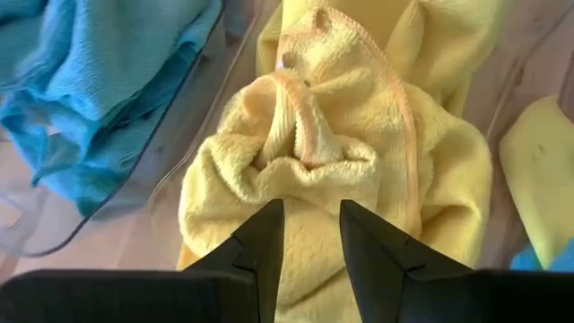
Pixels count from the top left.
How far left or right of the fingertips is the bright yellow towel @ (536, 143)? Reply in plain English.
Should be 7.6 in right.
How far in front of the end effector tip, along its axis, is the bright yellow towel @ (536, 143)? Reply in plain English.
About 5.2 in.
